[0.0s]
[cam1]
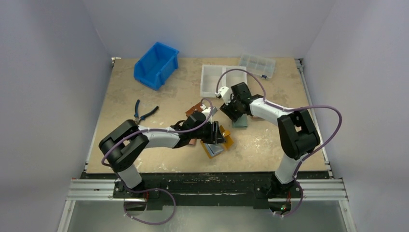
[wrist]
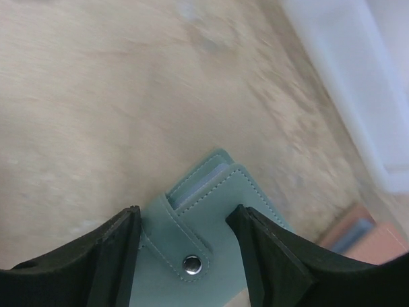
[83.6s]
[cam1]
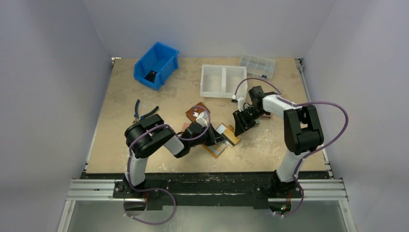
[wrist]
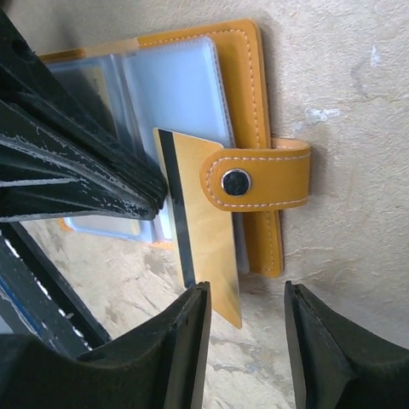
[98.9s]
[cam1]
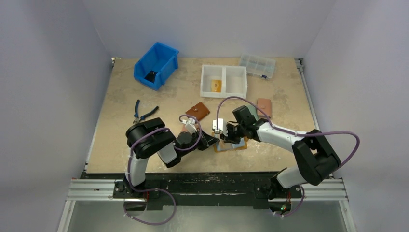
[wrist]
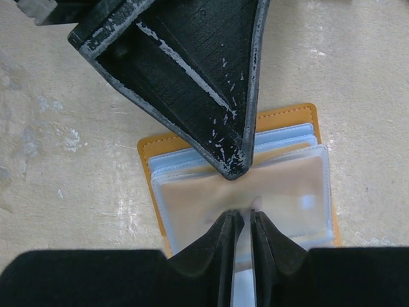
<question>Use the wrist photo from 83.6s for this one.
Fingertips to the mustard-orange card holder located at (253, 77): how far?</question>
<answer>0.084 m</answer>
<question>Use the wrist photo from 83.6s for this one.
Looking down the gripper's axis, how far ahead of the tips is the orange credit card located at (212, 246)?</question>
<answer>0.021 m</answer>
